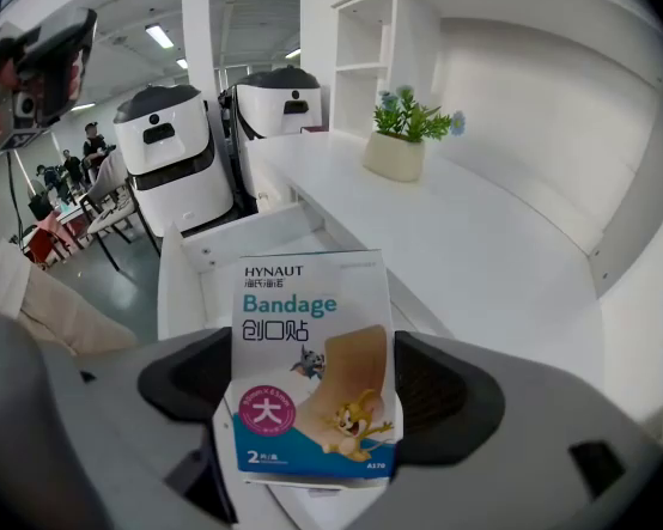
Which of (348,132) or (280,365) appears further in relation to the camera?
(348,132)

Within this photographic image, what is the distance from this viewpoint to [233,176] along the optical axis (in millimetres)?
1362

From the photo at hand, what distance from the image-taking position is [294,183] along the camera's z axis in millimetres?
295

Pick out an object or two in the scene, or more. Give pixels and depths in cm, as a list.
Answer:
- bandage pack [314, 340]: 9.3 cm

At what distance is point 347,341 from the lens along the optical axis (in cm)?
9.4

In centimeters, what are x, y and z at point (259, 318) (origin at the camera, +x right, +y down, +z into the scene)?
(-3.9, 3.0, 9.4)

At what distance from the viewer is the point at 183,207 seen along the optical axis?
82.0 cm

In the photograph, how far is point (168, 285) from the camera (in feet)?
0.540

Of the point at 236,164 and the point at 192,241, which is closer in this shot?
the point at 192,241

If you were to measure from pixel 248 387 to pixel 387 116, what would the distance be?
459 millimetres

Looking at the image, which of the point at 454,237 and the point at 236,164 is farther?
the point at 236,164

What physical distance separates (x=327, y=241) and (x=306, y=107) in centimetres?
103.1

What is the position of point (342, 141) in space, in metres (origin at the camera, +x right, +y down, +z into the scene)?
(0.045, -0.410, 0.524)

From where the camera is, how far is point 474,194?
342 millimetres

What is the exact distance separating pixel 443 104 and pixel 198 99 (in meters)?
1.157

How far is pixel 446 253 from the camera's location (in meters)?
0.206

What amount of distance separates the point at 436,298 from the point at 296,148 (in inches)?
19.68

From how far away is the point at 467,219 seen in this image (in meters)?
0.262
